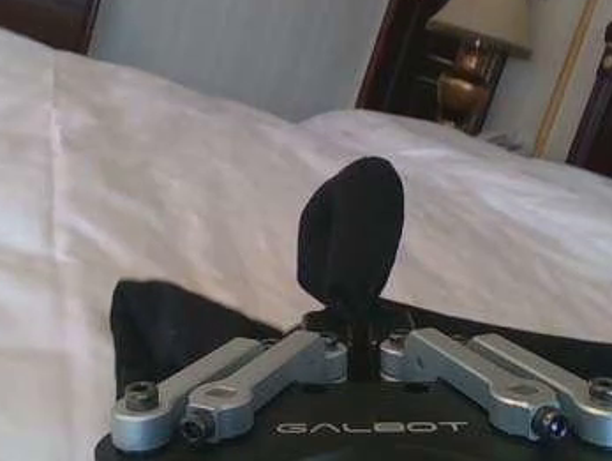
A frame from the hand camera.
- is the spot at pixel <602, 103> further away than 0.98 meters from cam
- yes
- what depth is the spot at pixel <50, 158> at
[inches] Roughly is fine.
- 24 inches.
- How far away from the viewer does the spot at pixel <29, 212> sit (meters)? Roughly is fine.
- The camera is 0.47 meters from the spot at pixel <29, 212>.
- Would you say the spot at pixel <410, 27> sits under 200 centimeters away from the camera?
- no
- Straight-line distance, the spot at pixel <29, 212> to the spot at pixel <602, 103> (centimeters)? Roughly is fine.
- Just about 225 centimeters.
